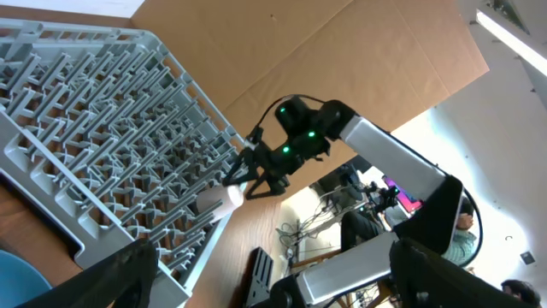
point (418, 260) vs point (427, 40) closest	point (418, 260)
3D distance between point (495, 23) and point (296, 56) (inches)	114
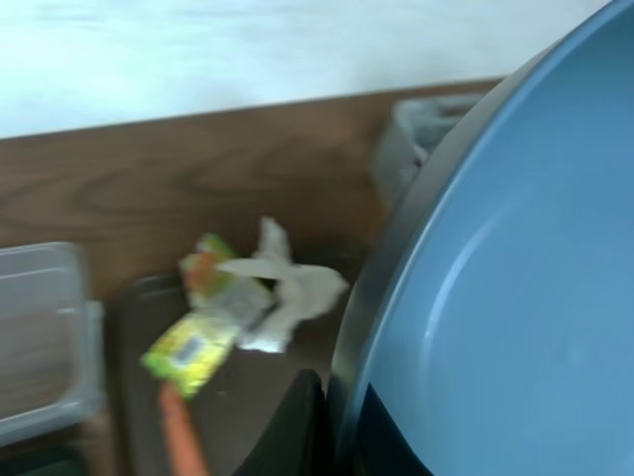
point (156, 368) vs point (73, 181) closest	point (156, 368)
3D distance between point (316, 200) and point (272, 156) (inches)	3
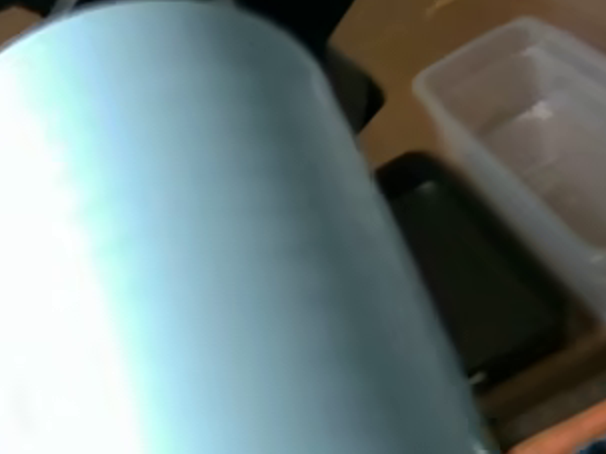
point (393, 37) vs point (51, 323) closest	point (51, 323)
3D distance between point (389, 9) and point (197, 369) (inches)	37
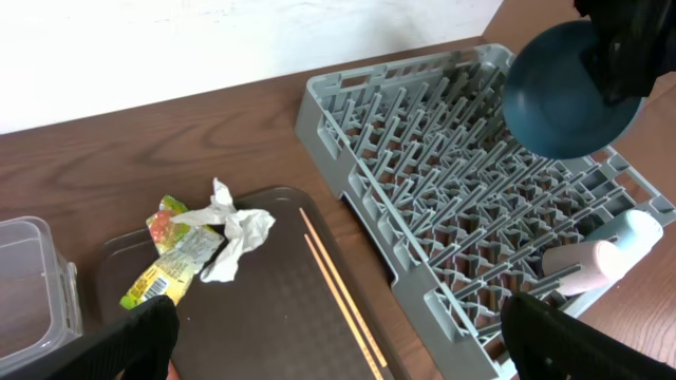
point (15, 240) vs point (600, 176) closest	point (15, 240)
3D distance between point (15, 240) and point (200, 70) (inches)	13
